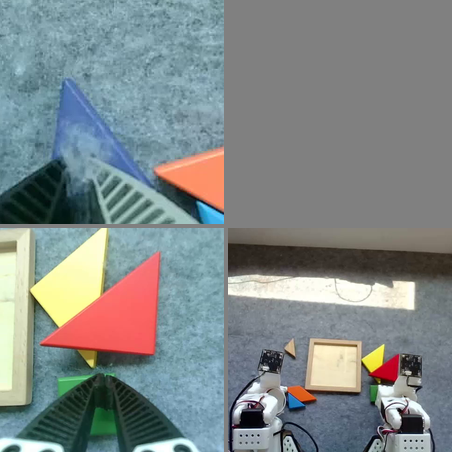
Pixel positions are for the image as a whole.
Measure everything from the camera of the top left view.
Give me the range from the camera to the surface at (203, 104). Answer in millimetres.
130 mm
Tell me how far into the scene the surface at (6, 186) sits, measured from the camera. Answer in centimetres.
13.3 cm
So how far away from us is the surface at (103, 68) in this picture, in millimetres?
132 mm
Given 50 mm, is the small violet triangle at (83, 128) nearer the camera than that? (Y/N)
N
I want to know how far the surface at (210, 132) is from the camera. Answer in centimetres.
13.0 cm
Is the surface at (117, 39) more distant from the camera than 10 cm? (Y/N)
Y
